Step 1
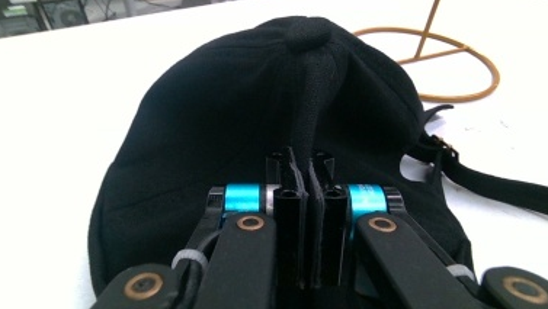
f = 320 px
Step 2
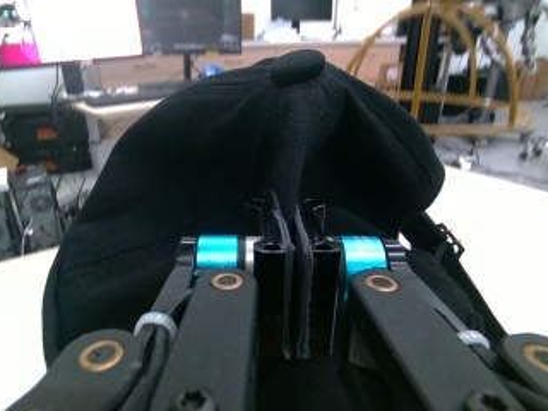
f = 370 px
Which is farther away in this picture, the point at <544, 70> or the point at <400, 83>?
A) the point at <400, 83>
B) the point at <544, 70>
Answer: B) the point at <544, 70>
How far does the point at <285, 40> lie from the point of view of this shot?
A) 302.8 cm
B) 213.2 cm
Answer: A) 302.8 cm
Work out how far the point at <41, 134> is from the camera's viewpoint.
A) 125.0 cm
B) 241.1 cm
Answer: B) 241.1 cm
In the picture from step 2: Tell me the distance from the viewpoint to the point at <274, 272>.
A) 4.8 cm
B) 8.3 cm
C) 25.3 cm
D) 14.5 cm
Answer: B) 8.3 cm
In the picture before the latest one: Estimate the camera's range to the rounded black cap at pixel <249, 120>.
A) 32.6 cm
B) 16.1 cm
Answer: B) 16.1 cm
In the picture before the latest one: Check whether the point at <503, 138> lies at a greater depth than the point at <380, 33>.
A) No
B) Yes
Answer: A) No
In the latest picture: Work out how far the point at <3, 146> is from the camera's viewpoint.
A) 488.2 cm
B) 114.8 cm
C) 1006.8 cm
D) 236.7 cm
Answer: D) 236.7 cm
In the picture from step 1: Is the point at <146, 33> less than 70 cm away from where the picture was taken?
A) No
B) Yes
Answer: B) Yes
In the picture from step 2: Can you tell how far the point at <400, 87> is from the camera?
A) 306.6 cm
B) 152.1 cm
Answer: A) 306.6 cm
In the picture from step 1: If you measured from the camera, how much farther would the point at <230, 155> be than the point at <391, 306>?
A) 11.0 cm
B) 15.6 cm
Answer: A) 11.0 cm
